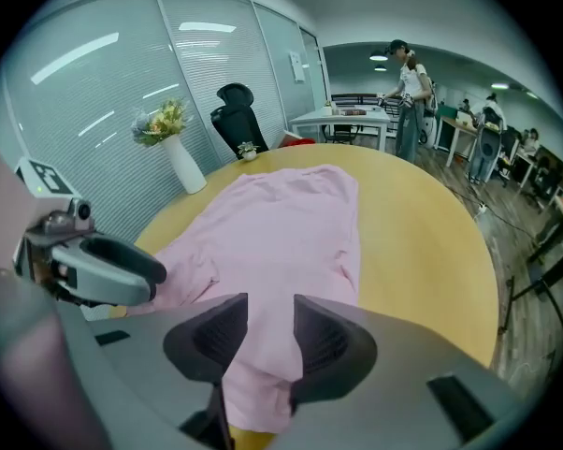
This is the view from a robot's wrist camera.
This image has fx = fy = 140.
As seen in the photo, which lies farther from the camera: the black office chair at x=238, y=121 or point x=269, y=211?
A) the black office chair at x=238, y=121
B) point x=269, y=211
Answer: A)
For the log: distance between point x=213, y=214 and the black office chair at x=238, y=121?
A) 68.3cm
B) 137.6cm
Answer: A)
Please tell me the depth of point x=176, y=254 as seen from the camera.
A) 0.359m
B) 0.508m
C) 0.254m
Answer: C)
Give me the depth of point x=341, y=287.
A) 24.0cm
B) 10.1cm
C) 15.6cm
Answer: C)
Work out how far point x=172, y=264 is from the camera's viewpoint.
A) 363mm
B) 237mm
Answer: B)
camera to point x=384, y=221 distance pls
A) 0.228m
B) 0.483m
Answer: A)
